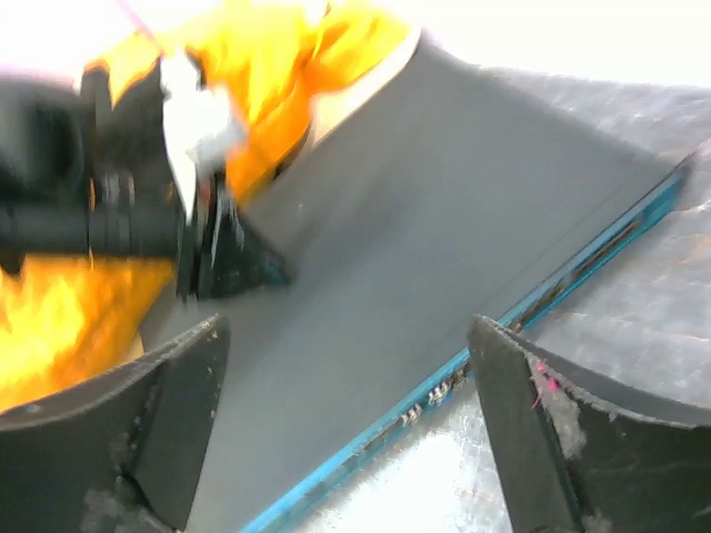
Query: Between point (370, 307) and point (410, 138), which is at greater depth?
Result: Point (410, 138)
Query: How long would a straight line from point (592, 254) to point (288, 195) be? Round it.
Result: Around 29 cm
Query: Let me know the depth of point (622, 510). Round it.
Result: Around 7 cm
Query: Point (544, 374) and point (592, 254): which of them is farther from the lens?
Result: Point (592, 254)
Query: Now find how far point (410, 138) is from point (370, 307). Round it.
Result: Around 17 cm
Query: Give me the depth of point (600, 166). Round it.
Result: Around 31 cm
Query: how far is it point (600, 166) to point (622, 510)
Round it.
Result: Around 30 cm
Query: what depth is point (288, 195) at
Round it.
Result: Around 46 cm
